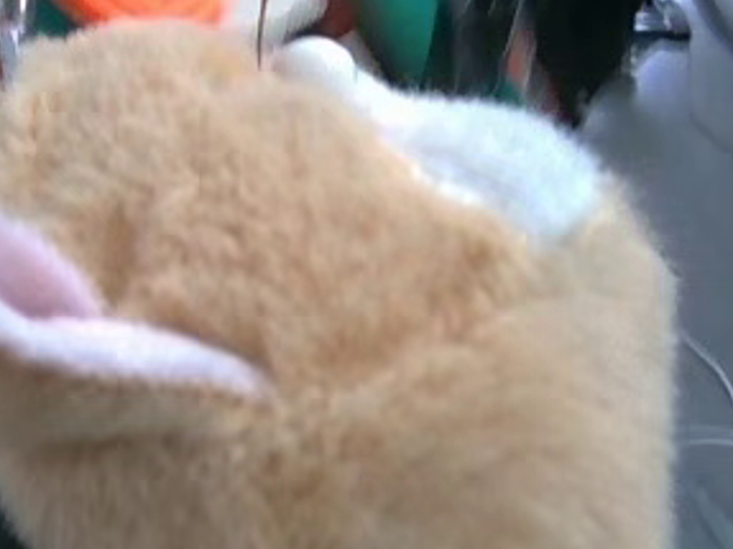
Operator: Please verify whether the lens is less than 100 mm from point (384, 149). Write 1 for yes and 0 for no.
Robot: 1
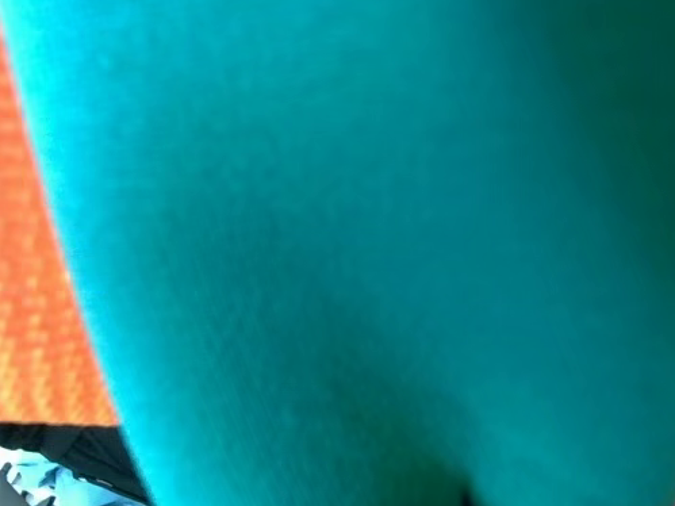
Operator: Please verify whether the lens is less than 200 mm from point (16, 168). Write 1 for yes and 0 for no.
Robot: 1
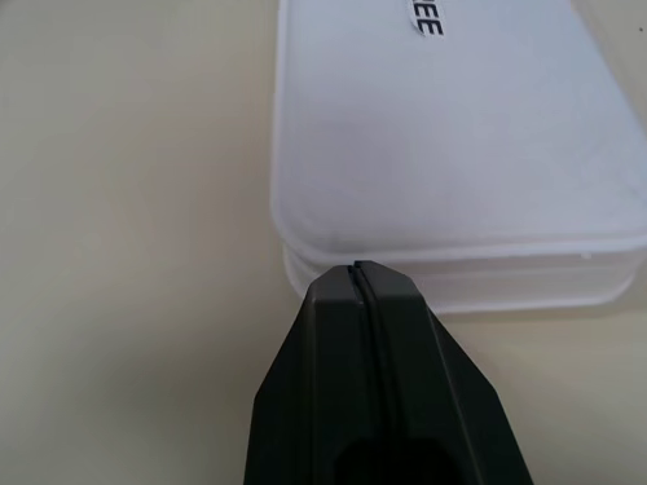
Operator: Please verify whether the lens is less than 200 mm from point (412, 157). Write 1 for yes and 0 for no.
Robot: 1
